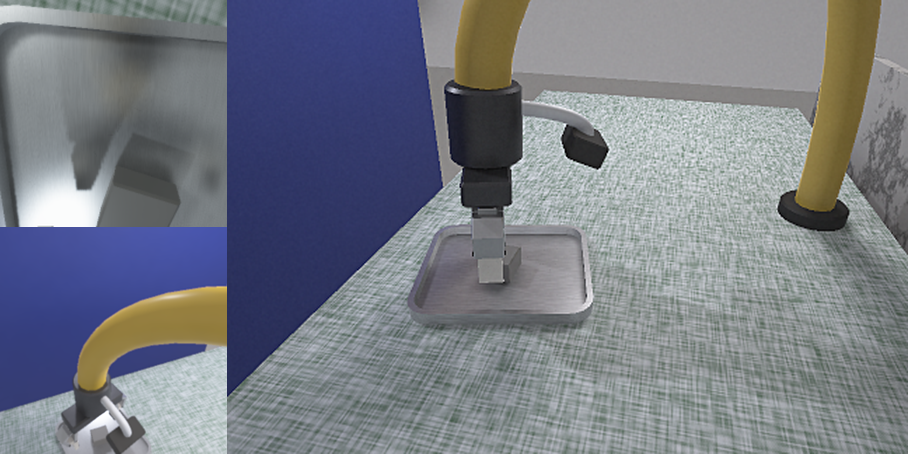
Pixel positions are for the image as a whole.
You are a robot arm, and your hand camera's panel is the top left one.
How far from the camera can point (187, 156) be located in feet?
0.47

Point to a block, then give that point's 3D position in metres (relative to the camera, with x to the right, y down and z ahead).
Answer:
[138,206], at (0.014, 0.051, 0.127)

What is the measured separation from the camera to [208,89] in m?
0.13

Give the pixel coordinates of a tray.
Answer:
[139,123]

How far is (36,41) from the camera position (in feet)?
0.46

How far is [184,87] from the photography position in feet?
0.44
